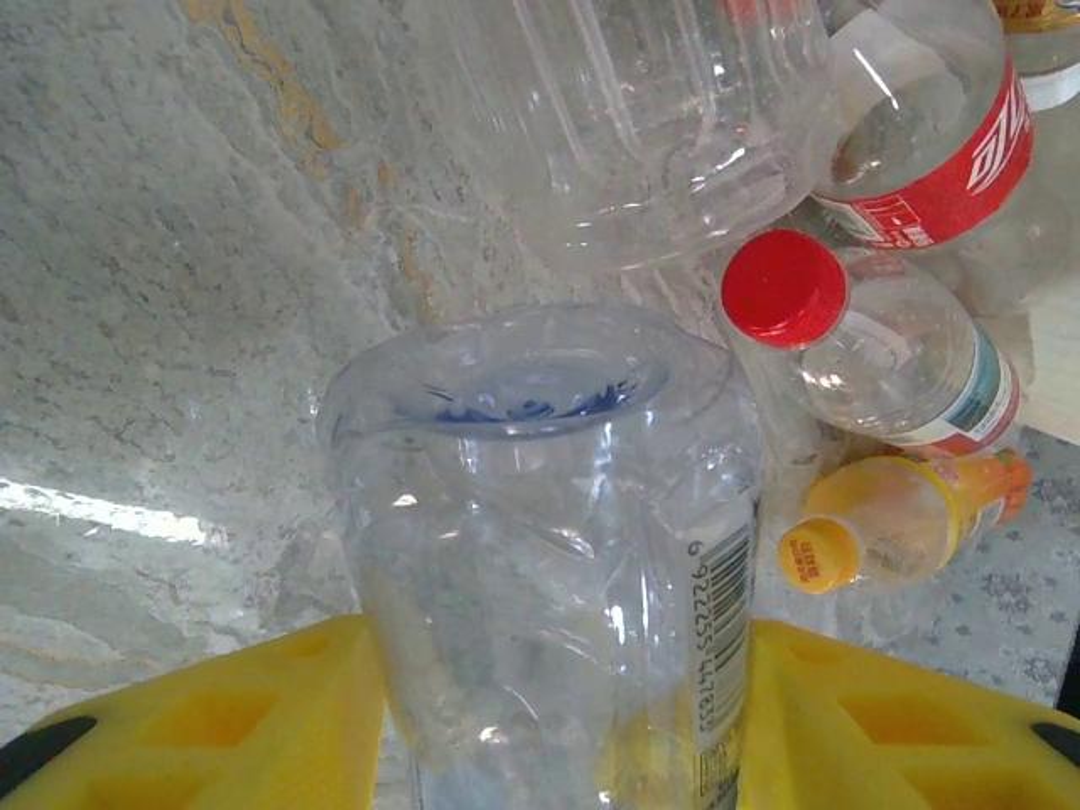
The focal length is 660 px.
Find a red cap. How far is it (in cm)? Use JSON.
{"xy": [785, 286], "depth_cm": 18.3}
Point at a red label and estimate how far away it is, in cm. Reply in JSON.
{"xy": [969, 186], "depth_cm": 18.8}
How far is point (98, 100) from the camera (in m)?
0.10
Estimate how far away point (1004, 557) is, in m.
0.71
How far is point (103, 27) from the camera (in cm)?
10.1
